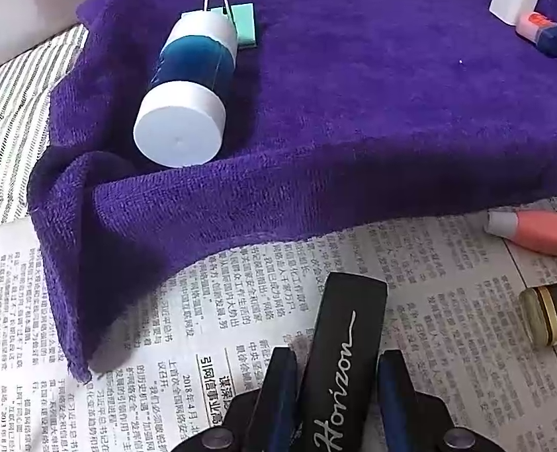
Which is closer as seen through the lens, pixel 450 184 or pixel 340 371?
pixel 340 371

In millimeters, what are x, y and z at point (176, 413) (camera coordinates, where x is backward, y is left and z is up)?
(-117, 34, -59)

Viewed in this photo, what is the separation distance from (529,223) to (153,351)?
0.476ft

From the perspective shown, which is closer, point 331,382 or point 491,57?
point 331,382

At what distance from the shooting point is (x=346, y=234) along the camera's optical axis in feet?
0.487

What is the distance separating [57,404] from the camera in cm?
11.9

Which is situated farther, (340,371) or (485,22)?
(485,22)

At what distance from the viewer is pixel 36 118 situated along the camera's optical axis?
0.209 metres

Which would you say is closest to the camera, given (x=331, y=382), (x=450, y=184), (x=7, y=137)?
(x=331, y=382)

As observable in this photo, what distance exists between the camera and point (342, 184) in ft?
0.422

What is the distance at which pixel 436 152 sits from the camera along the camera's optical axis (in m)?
0.124

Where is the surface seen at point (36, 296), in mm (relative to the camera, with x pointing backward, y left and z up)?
(-141, 99, -26)

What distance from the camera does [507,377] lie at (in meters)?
0.113

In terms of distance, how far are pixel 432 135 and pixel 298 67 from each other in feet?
0.330

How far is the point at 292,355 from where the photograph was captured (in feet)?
0.381

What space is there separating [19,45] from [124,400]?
0.938ft

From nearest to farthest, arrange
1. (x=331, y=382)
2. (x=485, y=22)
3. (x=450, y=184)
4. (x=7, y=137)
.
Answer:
(x=331, y=382) < (x=450, y=184) < (x=7, y=137) < (x=485, y=22)

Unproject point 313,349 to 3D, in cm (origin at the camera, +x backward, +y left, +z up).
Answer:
(-11.6, -1.0, -3.7)

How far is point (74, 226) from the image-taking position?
110 mm

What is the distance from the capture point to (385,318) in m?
0.130

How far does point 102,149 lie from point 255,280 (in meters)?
0.077

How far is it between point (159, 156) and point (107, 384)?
0.293 ft

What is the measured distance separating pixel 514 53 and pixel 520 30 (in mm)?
27
